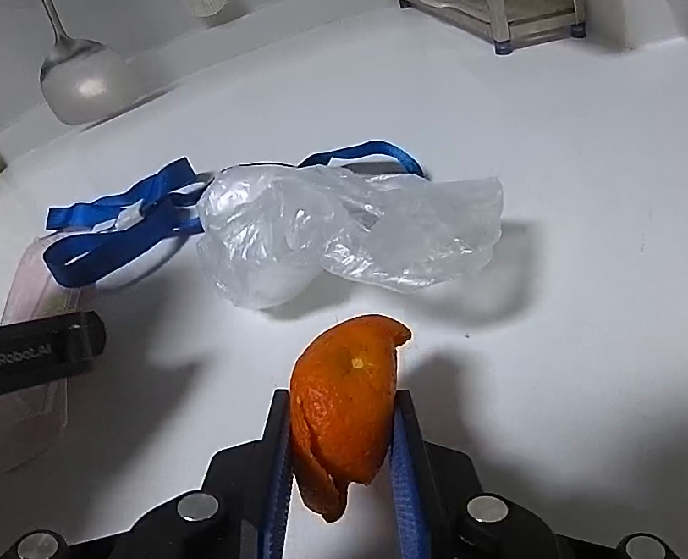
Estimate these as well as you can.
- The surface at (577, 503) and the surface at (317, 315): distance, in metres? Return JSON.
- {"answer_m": 0.114}
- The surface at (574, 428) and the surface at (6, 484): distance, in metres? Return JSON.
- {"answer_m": 0.208}
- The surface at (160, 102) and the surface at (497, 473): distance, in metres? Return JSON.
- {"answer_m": 0.462}
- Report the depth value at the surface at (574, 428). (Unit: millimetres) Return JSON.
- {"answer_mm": 133}
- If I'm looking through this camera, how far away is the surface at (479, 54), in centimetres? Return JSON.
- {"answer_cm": 35.0}
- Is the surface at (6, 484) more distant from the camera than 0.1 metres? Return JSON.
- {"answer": true}
